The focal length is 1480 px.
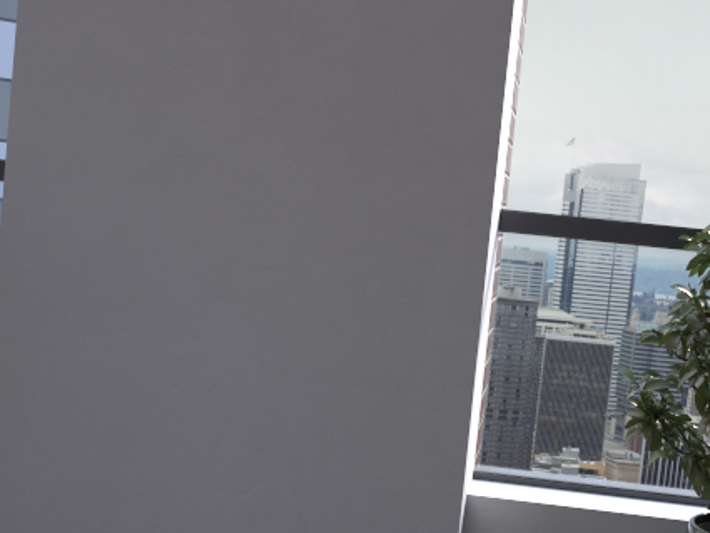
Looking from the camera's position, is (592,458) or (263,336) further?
(592,458)

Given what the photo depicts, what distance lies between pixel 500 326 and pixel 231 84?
0.81m

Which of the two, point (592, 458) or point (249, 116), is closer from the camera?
point (249, 116)

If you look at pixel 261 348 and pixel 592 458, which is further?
pixel 592 458

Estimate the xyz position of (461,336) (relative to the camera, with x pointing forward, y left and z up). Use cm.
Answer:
(294, -21, -14)

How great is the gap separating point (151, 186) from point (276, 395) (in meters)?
0.49

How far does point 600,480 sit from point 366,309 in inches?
27.9

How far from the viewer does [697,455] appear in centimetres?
273

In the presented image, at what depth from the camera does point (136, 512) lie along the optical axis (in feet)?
9.98

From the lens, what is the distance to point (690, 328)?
2.61 metres

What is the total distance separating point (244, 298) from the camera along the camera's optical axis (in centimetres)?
300

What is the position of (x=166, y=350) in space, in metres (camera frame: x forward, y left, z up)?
(3.02, 0.38, -0.17)

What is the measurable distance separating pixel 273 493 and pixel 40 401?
518mm

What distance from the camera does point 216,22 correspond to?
2.99 metres

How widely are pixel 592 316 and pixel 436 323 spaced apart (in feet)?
1.53

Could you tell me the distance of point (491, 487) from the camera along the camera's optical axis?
3.20 meters

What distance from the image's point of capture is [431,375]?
2947mm

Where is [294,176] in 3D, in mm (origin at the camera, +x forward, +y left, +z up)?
(2974, 120, 180)

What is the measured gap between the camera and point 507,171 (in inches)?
134

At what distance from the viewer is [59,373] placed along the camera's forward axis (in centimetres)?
306

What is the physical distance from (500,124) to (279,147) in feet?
1.45
